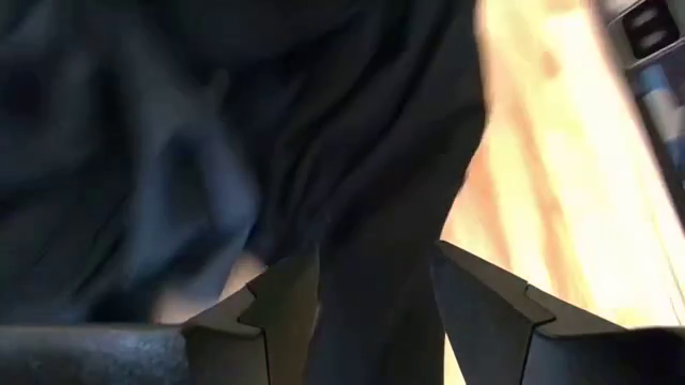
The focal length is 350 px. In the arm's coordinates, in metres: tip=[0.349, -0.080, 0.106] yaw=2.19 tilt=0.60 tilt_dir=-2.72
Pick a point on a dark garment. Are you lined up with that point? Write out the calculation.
Dark garment: pixel (305, 102)
Where the gripper would land if lowered straight down: (338, 267)
Error right in the image ~ -0.024 m
Error up in the image ~ 0.103 m
Image right, in the arm's axes = (cos(yaw), sin(yaw)) = (cos(2.19), sin(2.19)) = (-0.580, 0.814)
Image up, in the arm's axes = (-sin(yaw), cos(yaw)) = (-0.814, -0.580)
Move = error right * image right + error up * image up = -0.024 * (-0.580, 0.814) + 0.103 * (-0.814, -0.580) = (-0.070, -0.079) m
Target = tip + move = (0.349, -0.080) + (-0.070, -0.079) = (0.279, -0.159) m
Length of the move = sqrt((-0.070)**2 + (-0.079)**2) = 0.106 m
Lined up (within 0.02 m)? 0.106 >= 0.02, so no
